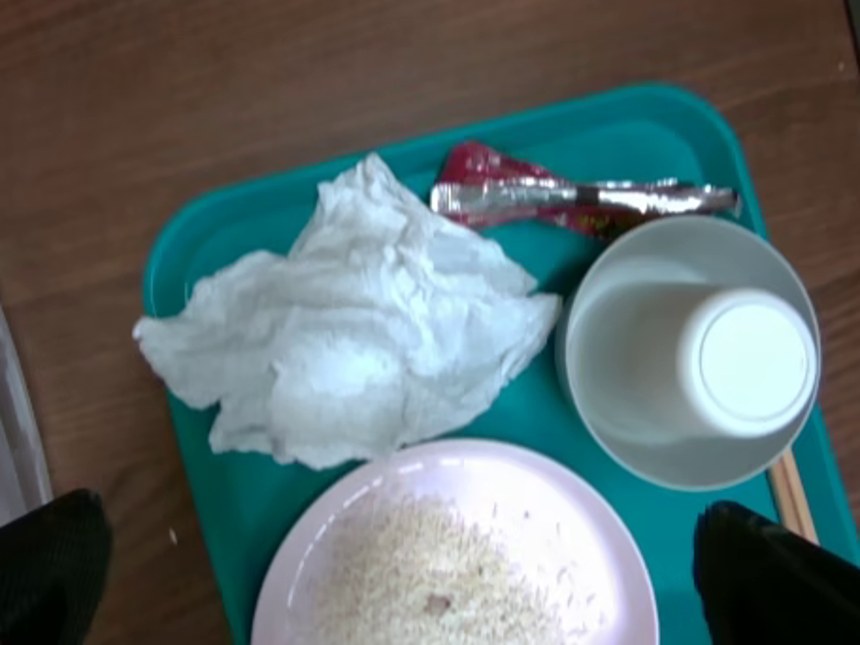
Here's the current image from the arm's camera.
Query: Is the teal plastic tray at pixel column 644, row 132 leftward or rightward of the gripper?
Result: That's right.
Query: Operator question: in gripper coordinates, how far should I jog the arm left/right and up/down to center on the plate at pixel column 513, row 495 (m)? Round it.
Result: You'd move 0.05 metres right and 0.14 metres down.
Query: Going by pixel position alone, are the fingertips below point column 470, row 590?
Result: No.
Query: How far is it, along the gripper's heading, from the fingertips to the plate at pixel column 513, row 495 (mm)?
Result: 152 millimetres in the pointing direction.
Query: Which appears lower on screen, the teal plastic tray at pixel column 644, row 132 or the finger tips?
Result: In the picture, the finger tips appear lower than the teal plastic tray at pixel column 644, row 132.
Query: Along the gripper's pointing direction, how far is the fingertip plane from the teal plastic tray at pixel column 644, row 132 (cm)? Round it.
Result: 26 centimetres in the pointing direction.
